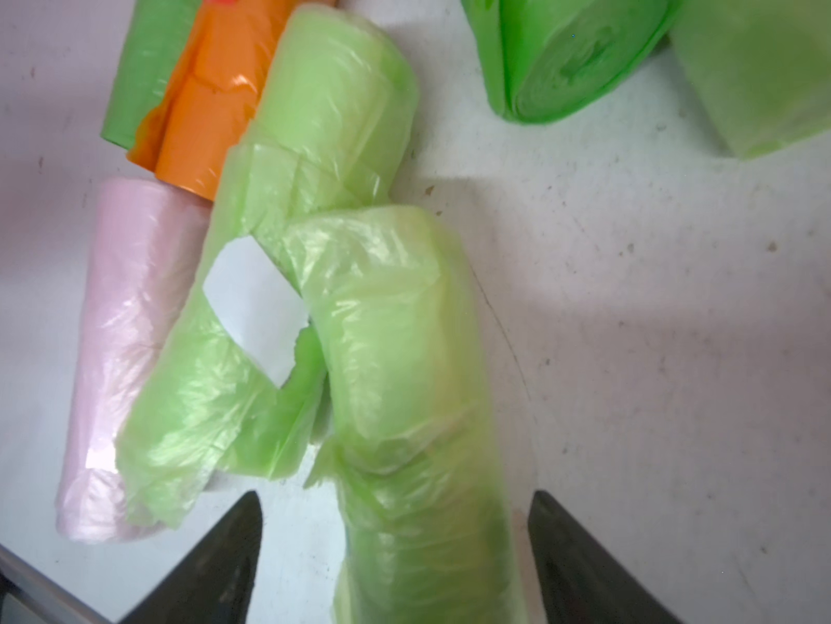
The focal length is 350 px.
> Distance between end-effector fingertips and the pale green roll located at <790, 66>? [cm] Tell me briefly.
Distance is 13.0 cm.
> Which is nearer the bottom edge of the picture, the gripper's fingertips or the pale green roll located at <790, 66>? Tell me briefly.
The gripper's fingertips are closer to the bottom edge than the pale green roll located at <790, 66>.
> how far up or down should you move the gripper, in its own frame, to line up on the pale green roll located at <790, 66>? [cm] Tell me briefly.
The gripper should go 9.8 cm up.
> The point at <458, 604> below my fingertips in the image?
Yes.
